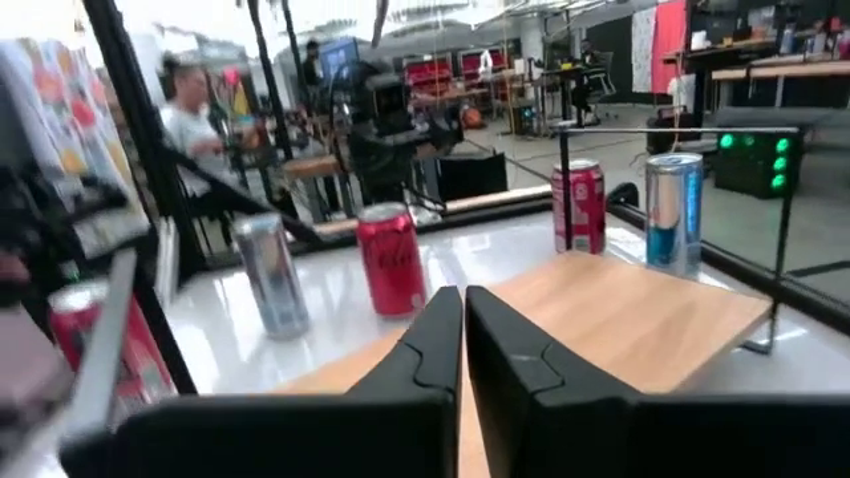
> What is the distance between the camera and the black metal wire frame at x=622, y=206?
28.5 in
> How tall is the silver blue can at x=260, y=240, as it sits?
5.5 in
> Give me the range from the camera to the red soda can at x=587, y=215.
21.6 in
